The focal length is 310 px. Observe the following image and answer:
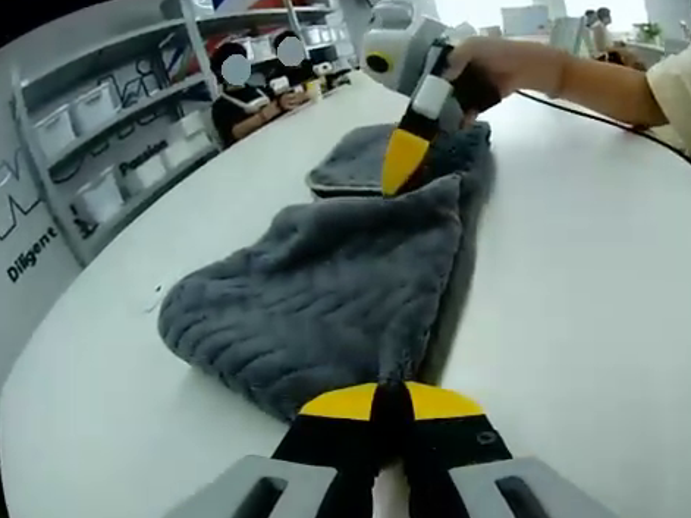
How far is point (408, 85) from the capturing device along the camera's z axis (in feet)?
0.835

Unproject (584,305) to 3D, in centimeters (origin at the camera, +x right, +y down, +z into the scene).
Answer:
(12.7, 2.7, 13.0)

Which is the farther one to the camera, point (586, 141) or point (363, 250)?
point (586, 141)

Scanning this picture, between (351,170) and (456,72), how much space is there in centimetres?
14.0

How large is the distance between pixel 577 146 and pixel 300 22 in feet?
16.119

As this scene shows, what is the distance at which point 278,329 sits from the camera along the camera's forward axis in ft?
0.519

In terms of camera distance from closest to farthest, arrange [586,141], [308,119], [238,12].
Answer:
1. [586,141]
2. [308,119]
3. [238,12]

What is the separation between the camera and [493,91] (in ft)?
0.803

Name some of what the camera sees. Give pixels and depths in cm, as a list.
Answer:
- gray towel [332, 286]: 18.0 cm
- white worktop [618, 322]: 11.2 cm

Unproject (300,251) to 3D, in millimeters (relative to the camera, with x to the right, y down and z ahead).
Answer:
(-31, -5, 207)

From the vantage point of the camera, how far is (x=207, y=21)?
198.6cm

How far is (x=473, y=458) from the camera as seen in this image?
0.062m

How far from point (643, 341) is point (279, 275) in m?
0.217

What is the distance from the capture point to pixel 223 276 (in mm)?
200

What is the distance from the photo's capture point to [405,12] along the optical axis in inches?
8.23

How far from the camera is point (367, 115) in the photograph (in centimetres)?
68.1

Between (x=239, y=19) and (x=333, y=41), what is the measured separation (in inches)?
69.84

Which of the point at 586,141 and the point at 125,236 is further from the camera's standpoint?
the point at 125,236
